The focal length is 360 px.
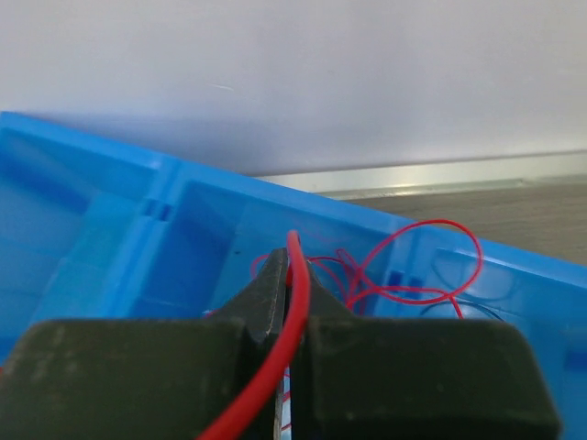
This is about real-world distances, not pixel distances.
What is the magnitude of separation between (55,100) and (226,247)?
0.535ft

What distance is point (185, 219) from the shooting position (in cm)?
23.4

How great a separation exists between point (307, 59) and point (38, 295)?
0.306 meters

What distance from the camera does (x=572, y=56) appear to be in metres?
0.219

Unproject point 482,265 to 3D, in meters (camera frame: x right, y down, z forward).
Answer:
(0.103, 0.025, 0.196)

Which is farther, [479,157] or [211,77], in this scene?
[479,157]

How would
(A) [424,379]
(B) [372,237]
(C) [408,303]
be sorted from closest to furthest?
(A) [424,379], (C) [408,303], (B) [372,237]

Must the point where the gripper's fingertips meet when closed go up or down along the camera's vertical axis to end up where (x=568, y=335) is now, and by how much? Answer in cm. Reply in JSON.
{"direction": "down", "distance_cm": 6.7}

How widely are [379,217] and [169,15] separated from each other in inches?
6.09

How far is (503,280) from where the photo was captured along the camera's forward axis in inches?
8.34

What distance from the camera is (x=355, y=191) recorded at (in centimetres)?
34.6

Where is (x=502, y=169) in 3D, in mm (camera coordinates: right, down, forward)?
(195, -47, 335)

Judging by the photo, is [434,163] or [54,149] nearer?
[54,149]

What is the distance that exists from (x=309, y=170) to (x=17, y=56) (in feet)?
0.770

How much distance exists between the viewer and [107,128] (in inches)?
10.90

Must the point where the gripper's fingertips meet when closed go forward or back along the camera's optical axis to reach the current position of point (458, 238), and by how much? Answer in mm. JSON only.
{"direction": "forward", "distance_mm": 43}

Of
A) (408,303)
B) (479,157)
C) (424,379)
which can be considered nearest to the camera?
(424,379)

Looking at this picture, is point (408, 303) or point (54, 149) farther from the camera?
point (54, 149)

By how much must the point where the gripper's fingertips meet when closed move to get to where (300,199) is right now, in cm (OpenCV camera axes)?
(0.6, -3.0, 6.1)

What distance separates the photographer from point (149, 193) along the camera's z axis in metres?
0.223

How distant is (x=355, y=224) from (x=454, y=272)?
7.1 centimetres

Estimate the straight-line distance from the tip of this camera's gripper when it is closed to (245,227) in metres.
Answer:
0.151

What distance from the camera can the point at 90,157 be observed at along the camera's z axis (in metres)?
0.250

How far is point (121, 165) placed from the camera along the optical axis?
0.801 ft

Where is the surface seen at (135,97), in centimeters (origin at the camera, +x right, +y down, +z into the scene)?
(-11.0, -8.4, 24.5)

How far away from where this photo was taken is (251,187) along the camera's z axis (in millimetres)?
217

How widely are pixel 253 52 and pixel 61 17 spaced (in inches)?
3.94
